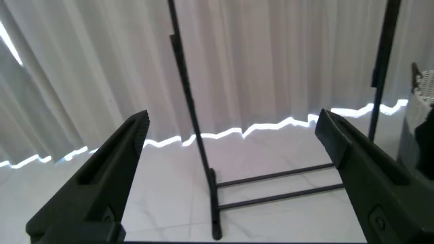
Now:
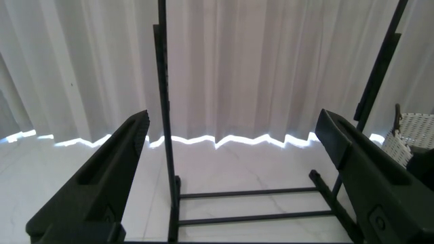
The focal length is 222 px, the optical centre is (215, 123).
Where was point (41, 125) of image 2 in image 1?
[90, 140]
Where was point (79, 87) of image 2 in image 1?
[115, 102]
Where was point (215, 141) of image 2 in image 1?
[242, 132]
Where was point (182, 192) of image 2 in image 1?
[218, 182]
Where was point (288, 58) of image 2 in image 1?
[299, 41]
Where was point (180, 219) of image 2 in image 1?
[220, 204]
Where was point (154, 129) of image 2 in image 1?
[184, 130]
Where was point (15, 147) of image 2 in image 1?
[72, 164]
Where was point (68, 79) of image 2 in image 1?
[105, 98]
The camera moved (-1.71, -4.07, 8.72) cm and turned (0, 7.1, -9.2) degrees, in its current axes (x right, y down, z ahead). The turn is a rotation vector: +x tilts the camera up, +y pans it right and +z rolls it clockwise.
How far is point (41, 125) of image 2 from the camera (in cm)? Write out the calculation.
Match in image 1: (90, 140)
Lens distortion: small
Without the rotation = (90, 140) rotated by (0, -7.1, 9.2) degrees = (50, 117)
Disparity in x = 50 - 41 = 9 px, too small to triangulate
Depth by eye ≈ 128.6 cm
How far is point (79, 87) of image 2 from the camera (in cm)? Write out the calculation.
Match in image 1: (115, 102)
Lens distortion: small
Without the rotation = (115, 102) rotated by (0, -7.1, 9.2) degrees = (85, 82)
Disparity in x = 85 - 79 = 6 px, too small to triangulate
Depth by eye ≈ 117.7 cm
